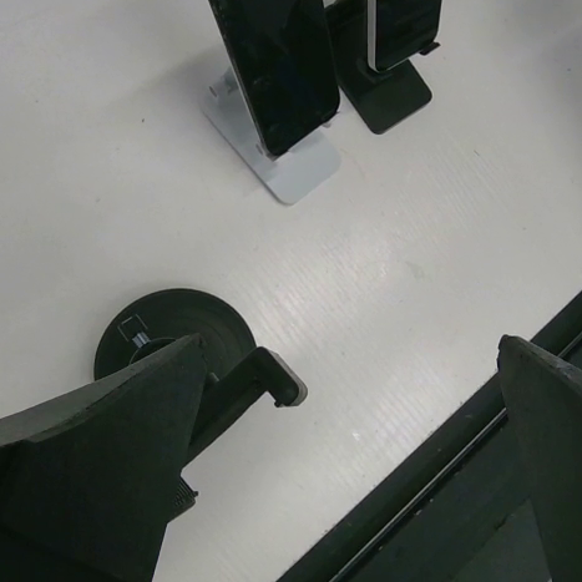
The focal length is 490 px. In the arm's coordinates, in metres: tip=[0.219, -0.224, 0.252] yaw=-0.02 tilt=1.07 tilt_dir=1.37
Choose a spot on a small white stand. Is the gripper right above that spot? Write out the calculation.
Small white stand: pixel (292, 176)
Going straight down, the gripper lands at: (258, 358)
Error right in the picture: about 0.021 m
Error up in the picture: about 0.147 m
Picture right, in the arm's axes = (cos(yaw), sin(yaw)) = (cos(-0.02), sin(-0.02)) = (1.000, -0.020)
Picture up, in the arm's axes = (-sin(yaw), cos(yaw)) = (0.020, 1.000)
Move = error right * picture right + error up * picture up = 0.021 * (1.000, -0.020) + 0.147 * (0.020, 1.000) = (0.024, 0.147) m
New position = tip + move = (0.219, -0.224) + (0.024, 0.147) = (0.243, -0.077) m
Length of the move = sqrt(0.024^2 + 0.147^2) = 0.149 m
Lined up (within 0.02 m)? 0.149 >= 0.02, so no
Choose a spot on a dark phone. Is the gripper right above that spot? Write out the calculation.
Dark phone: pixel (272, 24)
Going straight down, the gripper lands at: (258, 358)
Error right in the picture: about -0.013 m (measured in the arm's xy plane; from this camera angle, the point appears right of the landing spot)
Error up in the picture: about 0.194 m
Picture right, in the arm's axes = (cos(yaw), sin(yaw)) = (cos(-0.02), sin(-0.02)) = (1.000, -0.020)
Picture up, in the arm's axes = (-sin(yaw), cos(yaw)) = (0.020, 1.000)
Move = error right * picture right + error up * picture up = -0.013 * (1.000, -0.020) + 0.194 * (0.020, 1.000) = (-0.009, 0.194) m
New position = tip + move = (0.219, -0.224) + (-0.009, 0.194) = (0.210, -0.030) m
Length of the move = sqrt((-0.009)^2 + 0.194^2) = 0.194 m
Lined up (within 0.02 m)? 0.194 >= 0.02, so no
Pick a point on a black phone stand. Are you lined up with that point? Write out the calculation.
Black phone stand: pixel (388, 96)
Going straight down, the gripper lands at: (258, 358)
Error right in the picture: about 0.104 m
Error up in the picture: about 0.231 m
Picture right, in the arm's axes = (cos(yaw), sin(yaw)) = (cos(-0.02), sin(-0.02)) = (1.000, -0.020)
Picture up, in the arm's axes = (-sin(yaw), cos(yaw)) = (0.020, 1.000)
Move = error right * picture right + error up * picture up = 0.104 * (1.000, -0.020) + 0.231 * (0.020, 1.000) = (0.109, 0.229) m
New position = tip + move = (0.219, -0.224) + (0.109, 0.229) = (0.328, 0.005) m
Length of the move = sqrt(0.109^2 + 0.229^2) = 0.254 m
Lined up (within 0.02 m)? 0.254 >= 0.02, so no
